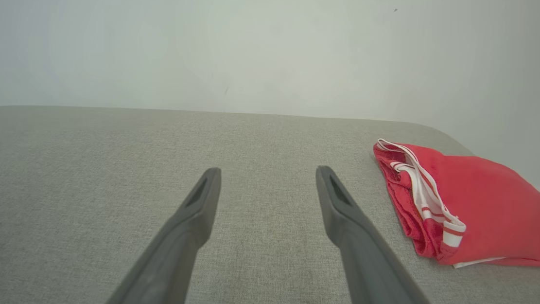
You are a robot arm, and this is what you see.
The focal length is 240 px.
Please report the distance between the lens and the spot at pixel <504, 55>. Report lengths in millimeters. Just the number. 546
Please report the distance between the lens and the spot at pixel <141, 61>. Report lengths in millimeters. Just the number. 609
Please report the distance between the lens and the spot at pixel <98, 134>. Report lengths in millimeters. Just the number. 357
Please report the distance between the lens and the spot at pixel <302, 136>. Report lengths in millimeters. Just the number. 384
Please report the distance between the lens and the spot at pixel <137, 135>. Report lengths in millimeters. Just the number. 357
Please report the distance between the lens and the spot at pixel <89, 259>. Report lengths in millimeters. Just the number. 193
